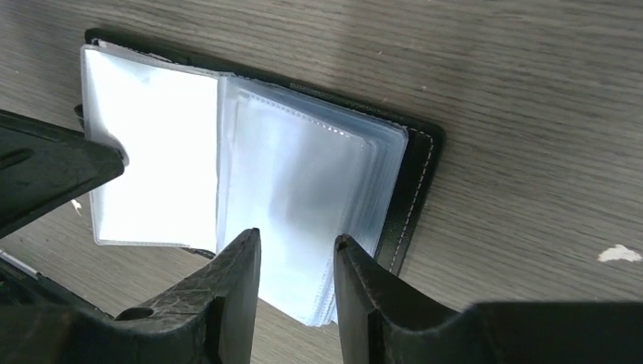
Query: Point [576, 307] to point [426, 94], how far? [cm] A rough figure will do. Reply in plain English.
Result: A string stretched from point [576, 307] to point [426, 94] would measure 10 centimeters.
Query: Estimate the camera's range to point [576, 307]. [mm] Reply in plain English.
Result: Looking through the camera, point [576, 307] is about 35 millimeters away.
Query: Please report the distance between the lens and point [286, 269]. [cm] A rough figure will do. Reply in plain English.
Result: In camera coordinates, point [286, 269] has a depth of 17 centimeters.
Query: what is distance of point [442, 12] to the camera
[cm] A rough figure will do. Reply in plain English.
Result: The z-distance from the camera to point [442, 12] is 12 centimeters.
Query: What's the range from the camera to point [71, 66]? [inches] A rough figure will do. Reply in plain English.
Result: The camera sees point [71, 66] at a depth of 8 inches.
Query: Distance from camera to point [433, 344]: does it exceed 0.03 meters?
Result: Yes
